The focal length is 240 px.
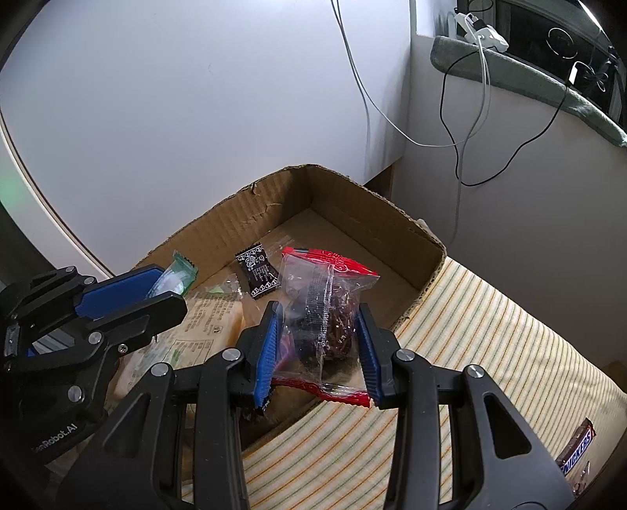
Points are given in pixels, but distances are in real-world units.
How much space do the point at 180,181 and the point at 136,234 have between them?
78 mm

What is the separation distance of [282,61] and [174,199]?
0.204m

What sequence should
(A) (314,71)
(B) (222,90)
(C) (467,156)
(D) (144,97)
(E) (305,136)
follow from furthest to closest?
(C) (467,156) → (E) (305,136) → (A) (314,71) → (B) (222,90) → (D) (144,97)

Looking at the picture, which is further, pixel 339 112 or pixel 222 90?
pixel 339 112

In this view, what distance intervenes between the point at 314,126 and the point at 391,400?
0.340m

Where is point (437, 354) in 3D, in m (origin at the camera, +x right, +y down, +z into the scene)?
(0.098, 0.085, 0.163)

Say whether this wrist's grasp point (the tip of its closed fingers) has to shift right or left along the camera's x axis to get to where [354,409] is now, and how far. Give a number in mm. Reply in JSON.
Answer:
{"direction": "right", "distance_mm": 28}

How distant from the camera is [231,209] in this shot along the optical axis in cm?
21.5

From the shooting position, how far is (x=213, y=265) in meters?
0.227

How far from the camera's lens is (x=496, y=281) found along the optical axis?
1.689 feet

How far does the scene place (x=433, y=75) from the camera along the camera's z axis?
0.351 metres

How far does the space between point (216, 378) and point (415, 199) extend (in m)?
0.641

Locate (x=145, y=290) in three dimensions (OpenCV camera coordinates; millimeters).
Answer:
(-92, 23, 107)

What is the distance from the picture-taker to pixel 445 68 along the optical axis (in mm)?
315

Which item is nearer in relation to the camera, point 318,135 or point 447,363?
point 447,363

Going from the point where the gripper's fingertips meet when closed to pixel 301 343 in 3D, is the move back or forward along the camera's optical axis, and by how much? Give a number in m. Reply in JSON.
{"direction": "back", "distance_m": 0.034}

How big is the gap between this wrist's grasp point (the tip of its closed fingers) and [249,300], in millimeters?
100

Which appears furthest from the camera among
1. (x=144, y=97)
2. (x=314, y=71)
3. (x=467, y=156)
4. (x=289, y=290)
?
(x=467, y=156)

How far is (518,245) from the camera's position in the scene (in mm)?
416

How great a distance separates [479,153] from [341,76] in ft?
1.043

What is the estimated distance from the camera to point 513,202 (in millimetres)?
379

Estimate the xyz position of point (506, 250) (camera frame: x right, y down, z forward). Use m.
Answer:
(0.463, 0.007, 0.451)

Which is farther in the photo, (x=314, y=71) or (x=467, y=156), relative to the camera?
(x=467, y=156)

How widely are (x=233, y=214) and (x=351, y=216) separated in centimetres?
11.3

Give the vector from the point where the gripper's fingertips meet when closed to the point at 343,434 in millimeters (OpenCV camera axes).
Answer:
(19, 98, 6)

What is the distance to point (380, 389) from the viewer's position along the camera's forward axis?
0.067 metres

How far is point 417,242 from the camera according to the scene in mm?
170
